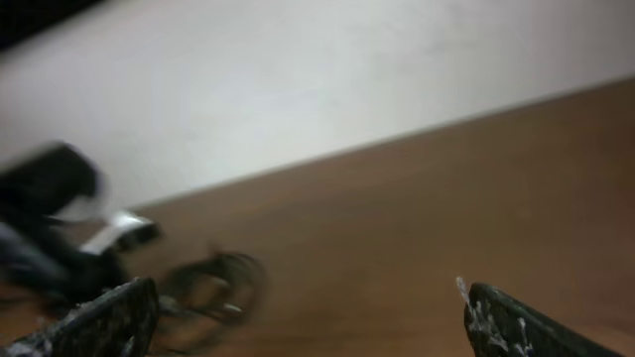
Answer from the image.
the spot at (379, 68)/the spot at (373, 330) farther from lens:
the spot at (379, 68)
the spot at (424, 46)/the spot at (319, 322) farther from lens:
the spot at (424, 46)
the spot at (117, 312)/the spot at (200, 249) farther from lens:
the spot at (200, 249)
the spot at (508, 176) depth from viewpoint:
39.8 centimetres
